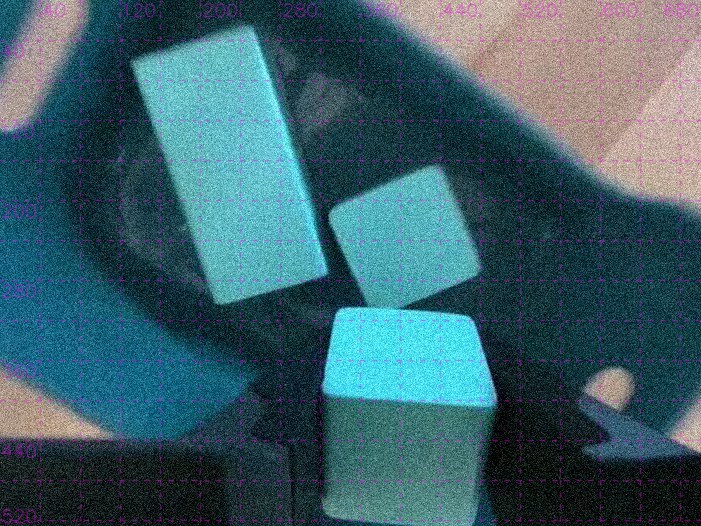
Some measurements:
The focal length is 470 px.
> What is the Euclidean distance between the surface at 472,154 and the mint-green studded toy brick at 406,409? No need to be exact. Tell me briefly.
~0.09 m
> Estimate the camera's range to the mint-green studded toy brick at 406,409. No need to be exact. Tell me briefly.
Roughly 0.08 m from the viewpoint.
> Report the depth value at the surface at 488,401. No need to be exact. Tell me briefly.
0.08 m.
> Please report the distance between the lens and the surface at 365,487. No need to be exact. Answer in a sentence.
It's roughly 0.08 m from the lens.
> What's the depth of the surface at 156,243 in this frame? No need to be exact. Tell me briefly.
Around 0.14 m.
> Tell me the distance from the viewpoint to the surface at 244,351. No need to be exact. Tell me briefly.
0.14 m.
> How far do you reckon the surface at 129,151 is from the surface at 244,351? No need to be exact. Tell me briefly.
Roughly 0.07 m in a straight line.
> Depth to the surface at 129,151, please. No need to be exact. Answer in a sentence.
It's about 0.14 m away.
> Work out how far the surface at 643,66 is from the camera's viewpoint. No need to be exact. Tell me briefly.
About 0.14 m from the camera.
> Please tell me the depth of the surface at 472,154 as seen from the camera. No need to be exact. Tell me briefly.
0.14 m or so.
